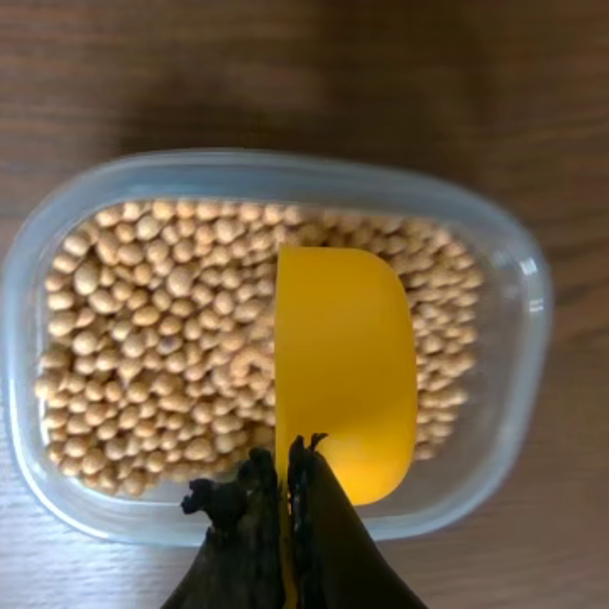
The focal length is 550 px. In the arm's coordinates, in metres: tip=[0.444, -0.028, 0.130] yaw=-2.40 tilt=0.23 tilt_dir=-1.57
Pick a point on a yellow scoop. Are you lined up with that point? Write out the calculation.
Yellow scoop: at (356, 416)
Spot straight below the gripper: (226, 346)
Error right in the picture ≈ 0.022 m
Error up in the picture ≈ 0.005 m (as if seen from straight overhead; perspective puts the point's pixel below the landing spot)
Picture right, in the arm's axes = (cos(yaw), sin(yaw)) = (cos(-2.40), sin(-2.40)) = (-0.737, -0.675)
Picture up, in the arm's axes = (-sin(yaw), cos(yaw)) = (0.675, -0.737)
Move = error right × picture right + error up × picture up = 0.022 × (-0.737, -0.675) + 0.005 × (0.675, -0.737) = (-0.013, -0.019) m
Goal = tip + move = (0.444, -0.028) + (-0.013, -0.019) = (0.431, -0.047) m
Length of the move = √((-0.013)² + (-0.019)²) = 0.023 m
Lined up (within 0.02 m)? 0.023 ≥ 0.02, so no
